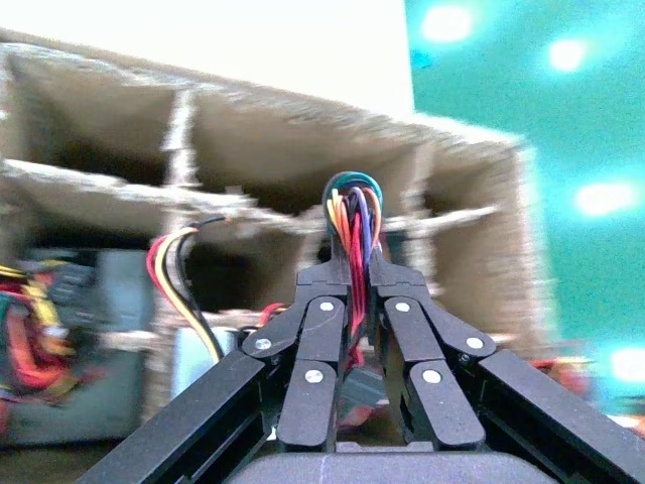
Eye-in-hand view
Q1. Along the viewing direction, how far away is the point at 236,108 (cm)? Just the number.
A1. 31.3

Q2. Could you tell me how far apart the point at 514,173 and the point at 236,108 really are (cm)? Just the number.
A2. 23.0

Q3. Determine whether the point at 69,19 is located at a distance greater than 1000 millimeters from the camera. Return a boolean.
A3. False

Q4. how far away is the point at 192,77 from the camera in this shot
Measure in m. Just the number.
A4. 0.288

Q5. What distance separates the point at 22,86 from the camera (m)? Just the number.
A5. 0.287

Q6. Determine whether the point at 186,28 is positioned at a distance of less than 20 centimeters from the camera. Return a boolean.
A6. False

